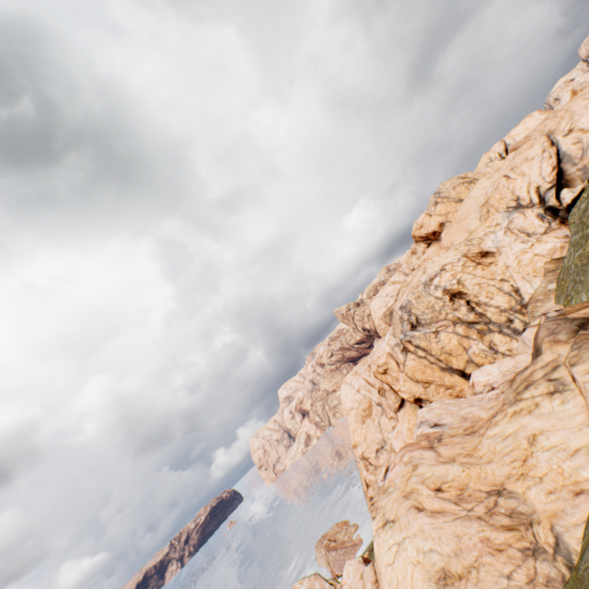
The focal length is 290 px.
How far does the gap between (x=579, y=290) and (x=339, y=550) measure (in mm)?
51119

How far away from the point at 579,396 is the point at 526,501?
19.1 feet

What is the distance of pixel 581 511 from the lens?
1098 cm

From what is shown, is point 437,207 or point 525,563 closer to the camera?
point 525,563

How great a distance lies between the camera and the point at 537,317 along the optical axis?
25.3 meters

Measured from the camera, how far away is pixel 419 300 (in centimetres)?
3775

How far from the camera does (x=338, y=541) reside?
5156 centimetres

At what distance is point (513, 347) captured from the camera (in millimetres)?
30797

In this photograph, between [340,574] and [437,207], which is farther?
[437,207]

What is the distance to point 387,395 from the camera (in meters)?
46.7

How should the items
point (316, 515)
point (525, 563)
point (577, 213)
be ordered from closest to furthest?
point (525, 563)
point (577, 213)
point (316, 515)

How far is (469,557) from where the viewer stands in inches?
479

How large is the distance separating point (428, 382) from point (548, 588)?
2887 cm

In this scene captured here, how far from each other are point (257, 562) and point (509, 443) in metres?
91.3

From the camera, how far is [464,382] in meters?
34.4

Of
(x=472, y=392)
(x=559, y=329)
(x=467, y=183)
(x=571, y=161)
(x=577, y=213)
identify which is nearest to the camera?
(x=559, y=329)

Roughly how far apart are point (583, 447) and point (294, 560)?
69.8m

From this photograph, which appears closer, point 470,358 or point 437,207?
point 470,358

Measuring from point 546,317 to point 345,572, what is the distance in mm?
33469

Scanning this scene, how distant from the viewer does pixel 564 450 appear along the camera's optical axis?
43.4ft

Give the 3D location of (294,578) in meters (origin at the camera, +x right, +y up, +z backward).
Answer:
(-0.09, -53.08, -55.06)

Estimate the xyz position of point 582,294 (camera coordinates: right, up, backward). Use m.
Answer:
(20.51, 0.03, -21.00)

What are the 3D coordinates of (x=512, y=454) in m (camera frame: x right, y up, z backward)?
(11.01, -8.08, -14.90)
